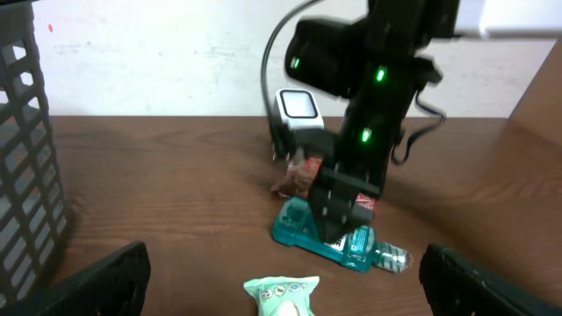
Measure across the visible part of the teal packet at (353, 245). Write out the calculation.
Real span ≈ 18.6 cm
Edge pixels: (277, 215), (408, 267)
Span in pixels = √((408 - 277)² + (267 - 215)²) = 141 px
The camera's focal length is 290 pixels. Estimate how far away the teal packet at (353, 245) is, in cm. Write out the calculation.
Depth = focal length × real span / span in pixels = 290 × 18.6 / 141 = 38.3 cm
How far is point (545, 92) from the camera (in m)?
0.847
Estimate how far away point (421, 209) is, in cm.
49.4
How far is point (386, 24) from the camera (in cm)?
21.5
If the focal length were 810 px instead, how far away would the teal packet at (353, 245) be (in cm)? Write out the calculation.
Depth = focal length × real span / span in pixels = 810 × 18.6 / 141 = 106.9 cm
